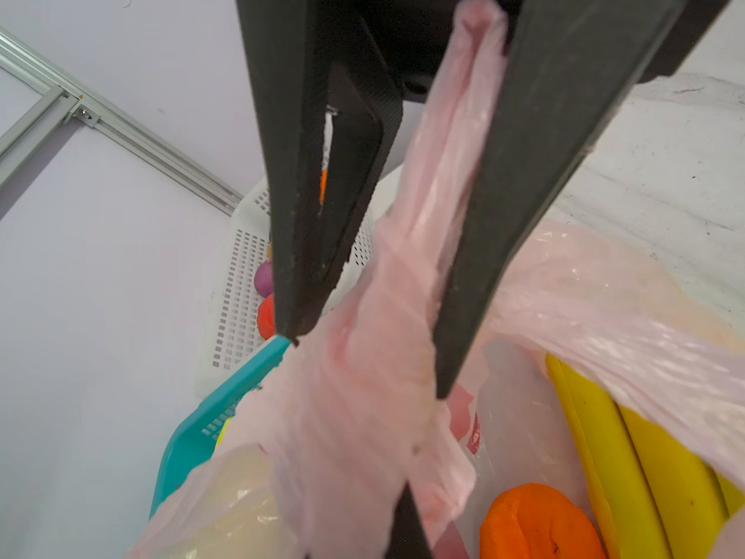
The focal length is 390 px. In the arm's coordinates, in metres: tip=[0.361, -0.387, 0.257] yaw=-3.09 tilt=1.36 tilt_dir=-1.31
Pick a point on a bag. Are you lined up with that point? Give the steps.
Bag: pixel (345, 429)
Spot straight below the gripper: (621, 556)
Error right in the image: about 0.014 m, after correcting for the viewing angle (in raw pixels, the point is left of the landing spot)
Error up in the image: about -0.003 m
Image right, in the arm's axes = (cos(yaw), sin(yaw)) = (cos(-3.09), sin(-3.09)) = (-0.999, -0.052)
Image up, in the arm's axes = (-sin(yaw), cos(yaw)) = (0.052, -0.999)
Move = error right * image right + error up * image up = 0.014 * (-0.999, -0.052) + (-0.003) * (0.052, -0.999) = (-0.014, 0.002) m
New position = tip + move = (0.361, -0.387) + (-0.014, 0.002) = (0.347, -0.385) m
Distance to move = sqrt((-0.014)^2 + 0.002^2) = 0.014 m
Lined up (within 0.02 m)? 0.014 < 0.02, so yes
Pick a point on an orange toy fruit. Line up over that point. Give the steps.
Orange toy fruit: pixel (538, 537)
Spot straight below the gripper: (621, 556)
Error right in the image: about -0.035 m
Error up in the image: about 0.011 m
Image right, in the arm's axes = (cos(yaw), sin(yaw)) = (cos(-3.09), sin(-3.09)) = (-0.999, -0.052)
Image up, in the arm's axes = (-sin(yaw), cos(yaw)) = (0.052, -0.999)
Move = error right * image right + error up * image up = -0.035 * (-0.999, -0.052) + 0.011 * (0.052, -0.999) = (0.036, -0.009) m
New position = tip + move = (0.361, -0.387) + (0.036, -0.009) = (0.397, -0.396) m
Distance to move = sqrt(0.036^2 + (-0.009)^2) = 0.037 m
Already lined up (within 0.02 m)? 0.037 >= 0.02, so no
